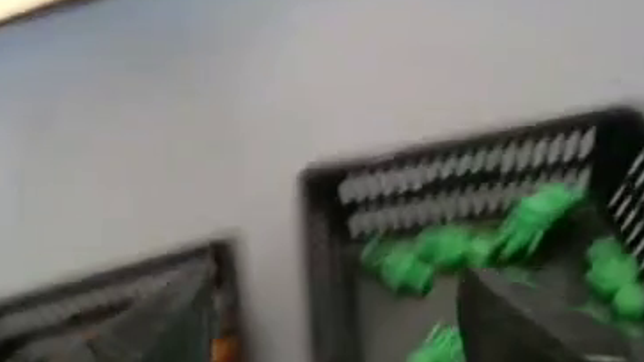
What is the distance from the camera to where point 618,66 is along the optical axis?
1.142 feet

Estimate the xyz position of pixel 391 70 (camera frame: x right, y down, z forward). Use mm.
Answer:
(45, -73, 387)

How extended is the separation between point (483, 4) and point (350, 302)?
23.8 cm

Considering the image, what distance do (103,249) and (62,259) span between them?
0.092 feet

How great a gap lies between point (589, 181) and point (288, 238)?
156mm

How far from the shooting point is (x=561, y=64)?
358 mm

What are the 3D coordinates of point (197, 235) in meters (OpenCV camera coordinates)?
(-0.074, 0.032, 0.336)

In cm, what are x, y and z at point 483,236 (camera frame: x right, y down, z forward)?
(8.1, 2.8, 29.6)

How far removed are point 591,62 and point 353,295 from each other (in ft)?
0.659

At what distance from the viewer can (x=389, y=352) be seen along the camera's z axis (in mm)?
269

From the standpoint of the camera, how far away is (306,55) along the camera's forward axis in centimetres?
41.5

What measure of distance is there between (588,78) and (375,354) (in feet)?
0.671

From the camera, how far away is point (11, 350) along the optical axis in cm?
29.0

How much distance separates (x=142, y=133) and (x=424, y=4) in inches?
8.71

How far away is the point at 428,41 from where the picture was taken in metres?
0.396

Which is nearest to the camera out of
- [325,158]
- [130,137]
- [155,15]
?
[325,158]

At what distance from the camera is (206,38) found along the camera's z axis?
17.99 inches

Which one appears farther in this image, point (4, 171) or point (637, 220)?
point (4, 171)

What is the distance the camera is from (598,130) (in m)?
0.275

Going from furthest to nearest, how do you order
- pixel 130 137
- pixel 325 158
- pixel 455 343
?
pixel 130 137
pixel 325 158
pixel 455 343

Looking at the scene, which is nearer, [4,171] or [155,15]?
[4,171]

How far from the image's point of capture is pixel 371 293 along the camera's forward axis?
28.9 cm
